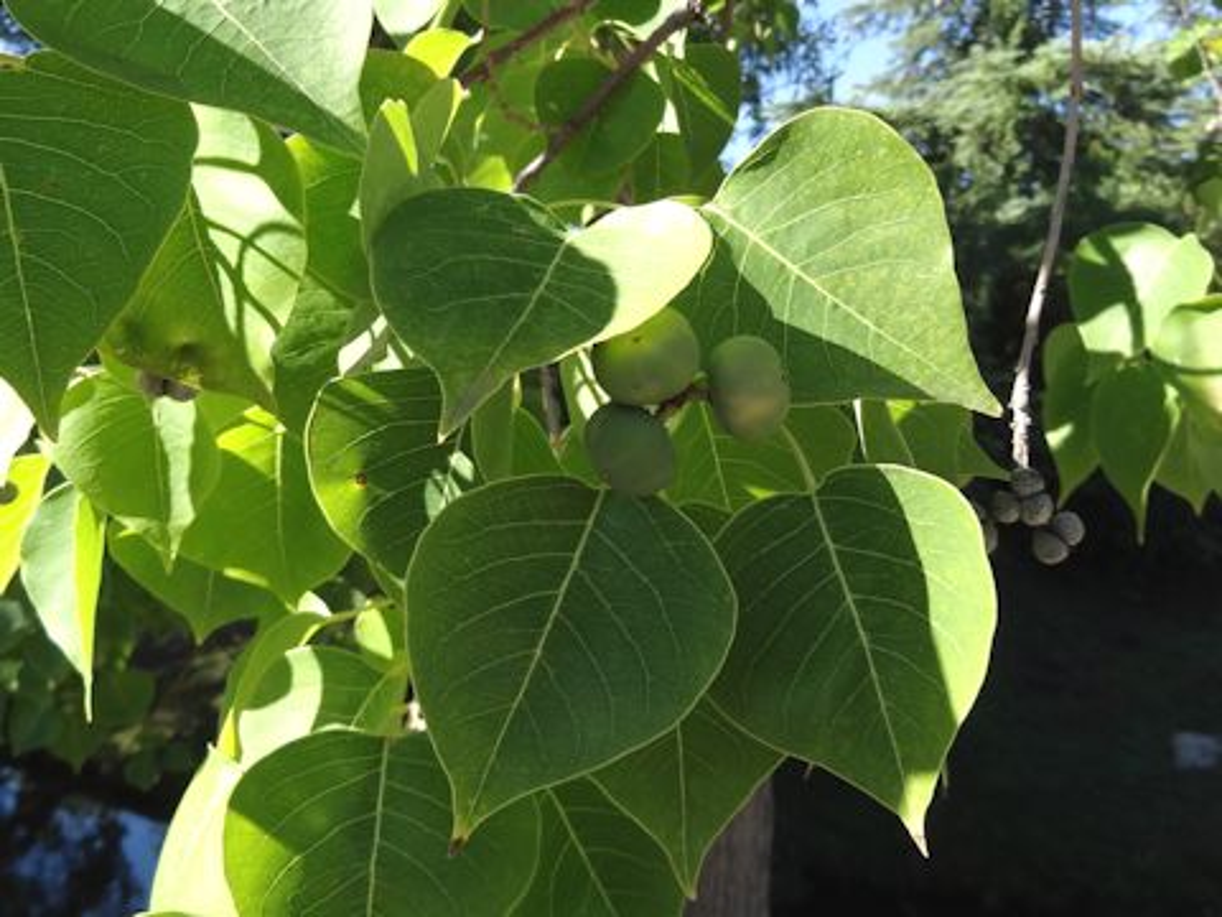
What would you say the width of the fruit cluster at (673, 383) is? approximately 1.1 inches
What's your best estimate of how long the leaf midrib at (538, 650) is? approximately 1.9 inches
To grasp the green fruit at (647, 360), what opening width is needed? approximately 0.6 inches
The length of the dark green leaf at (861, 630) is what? approximately 2.1 inches
